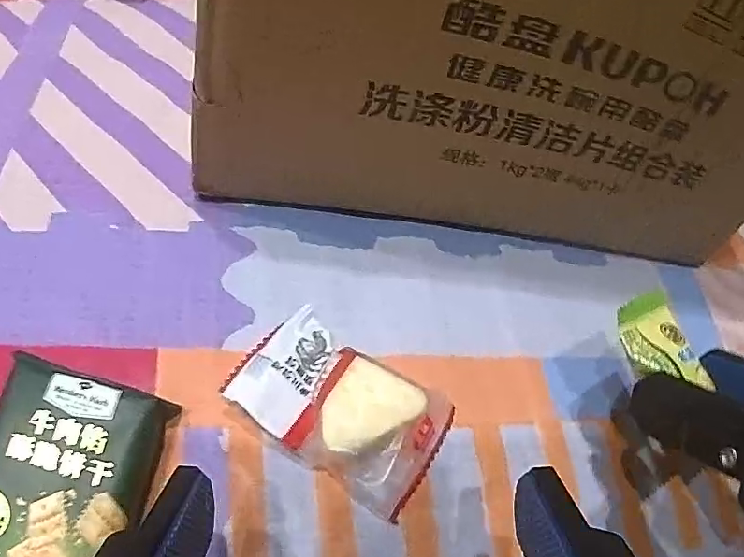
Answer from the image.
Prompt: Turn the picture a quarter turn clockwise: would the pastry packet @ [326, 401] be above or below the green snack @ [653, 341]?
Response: above

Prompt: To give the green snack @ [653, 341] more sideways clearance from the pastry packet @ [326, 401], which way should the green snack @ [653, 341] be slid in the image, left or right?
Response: right

